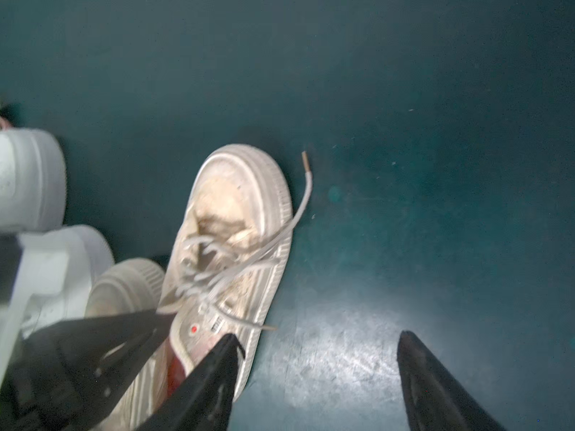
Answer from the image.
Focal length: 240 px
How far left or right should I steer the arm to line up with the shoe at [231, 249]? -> Left: 6.8 centimetres.
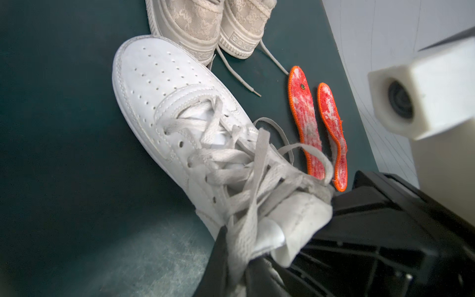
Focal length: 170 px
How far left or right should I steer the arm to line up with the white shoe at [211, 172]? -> Left: 1.6 centimetres.
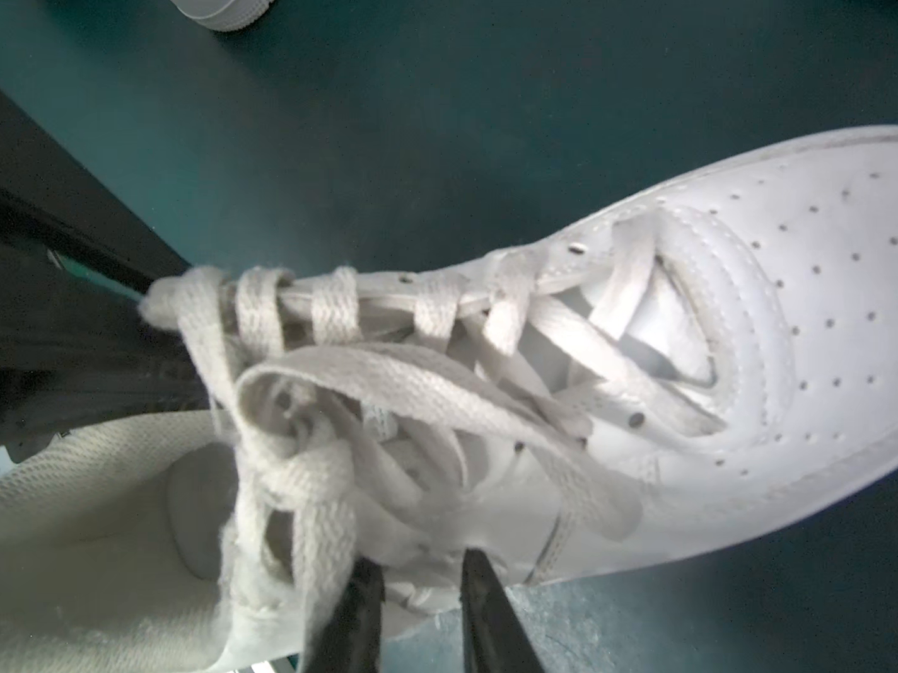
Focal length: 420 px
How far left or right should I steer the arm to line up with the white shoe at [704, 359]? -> Right: 7.0 centimetres.
